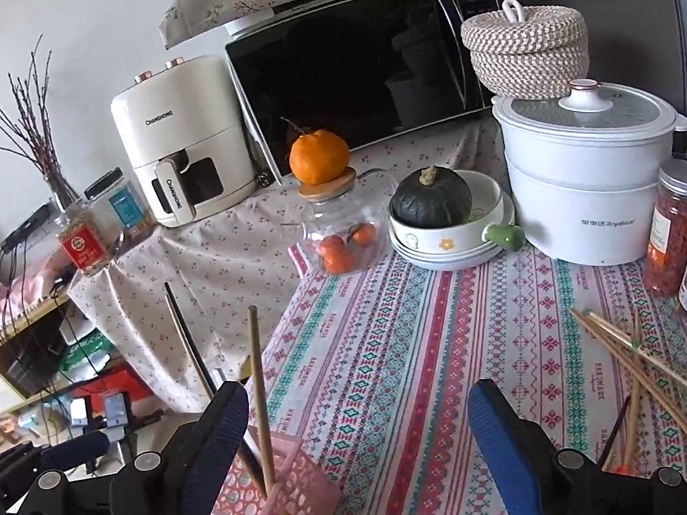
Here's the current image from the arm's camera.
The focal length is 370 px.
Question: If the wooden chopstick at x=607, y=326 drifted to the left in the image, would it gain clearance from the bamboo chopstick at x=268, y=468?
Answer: no

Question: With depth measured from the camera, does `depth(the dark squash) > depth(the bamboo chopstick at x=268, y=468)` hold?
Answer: yes

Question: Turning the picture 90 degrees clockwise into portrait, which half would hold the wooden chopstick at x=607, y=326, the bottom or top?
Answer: bottom

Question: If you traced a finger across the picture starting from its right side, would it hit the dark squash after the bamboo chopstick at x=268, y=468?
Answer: no

